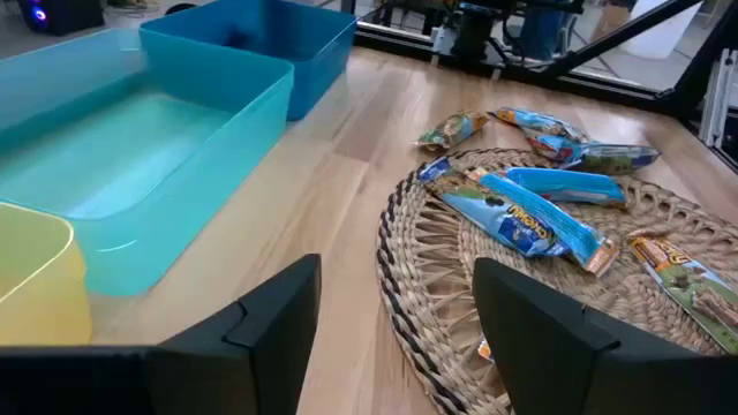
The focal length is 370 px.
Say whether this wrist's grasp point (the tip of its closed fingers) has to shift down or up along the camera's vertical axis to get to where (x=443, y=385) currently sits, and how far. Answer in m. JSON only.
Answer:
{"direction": "down", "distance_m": 0.073}

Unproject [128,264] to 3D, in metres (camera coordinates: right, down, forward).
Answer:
(-0.130, 0.029, 0.198)

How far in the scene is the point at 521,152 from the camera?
418 mm

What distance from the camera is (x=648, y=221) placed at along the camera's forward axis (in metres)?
0.351

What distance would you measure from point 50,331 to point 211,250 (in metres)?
0.094

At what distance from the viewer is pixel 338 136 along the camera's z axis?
39.4 centimetres

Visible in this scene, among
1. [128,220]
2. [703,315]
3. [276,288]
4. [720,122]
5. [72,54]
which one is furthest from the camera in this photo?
[720,122]

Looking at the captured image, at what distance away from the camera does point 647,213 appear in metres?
0.362

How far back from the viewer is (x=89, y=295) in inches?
8.09

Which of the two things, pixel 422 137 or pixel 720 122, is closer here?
pixel 422 137

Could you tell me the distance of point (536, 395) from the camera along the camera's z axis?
75mm

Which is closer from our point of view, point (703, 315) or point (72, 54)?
point (703, 315)

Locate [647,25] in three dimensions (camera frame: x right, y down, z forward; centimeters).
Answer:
(44.0, -29.5, 59.0)

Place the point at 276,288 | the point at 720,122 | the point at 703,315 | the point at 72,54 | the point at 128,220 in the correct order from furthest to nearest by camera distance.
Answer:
the point at 720,122
the point at 72,54
the point at 703,315
the point at 128,220
the point at 276,288

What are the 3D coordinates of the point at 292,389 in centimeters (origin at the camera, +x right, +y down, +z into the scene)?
(-1.7, 3.8, 7.9)

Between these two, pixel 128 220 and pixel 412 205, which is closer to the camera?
pixel 128 220

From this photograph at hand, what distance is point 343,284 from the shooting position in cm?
24.1

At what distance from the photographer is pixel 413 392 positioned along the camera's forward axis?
7.55 inches

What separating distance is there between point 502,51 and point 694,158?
0.337 m

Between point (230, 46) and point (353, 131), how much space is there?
30.1 centimetres

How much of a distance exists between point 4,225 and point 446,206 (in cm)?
27.5

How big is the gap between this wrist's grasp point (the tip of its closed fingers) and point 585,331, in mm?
53

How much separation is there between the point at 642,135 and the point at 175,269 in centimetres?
62.2

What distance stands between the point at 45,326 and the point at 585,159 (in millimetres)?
462

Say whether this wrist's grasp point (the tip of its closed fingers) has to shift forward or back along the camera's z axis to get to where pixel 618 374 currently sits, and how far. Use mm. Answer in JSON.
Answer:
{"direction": "back", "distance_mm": 55}

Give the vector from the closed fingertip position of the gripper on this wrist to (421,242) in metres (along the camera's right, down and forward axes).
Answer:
(0.027, 0.005, 0.170)

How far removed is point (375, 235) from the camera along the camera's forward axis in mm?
282
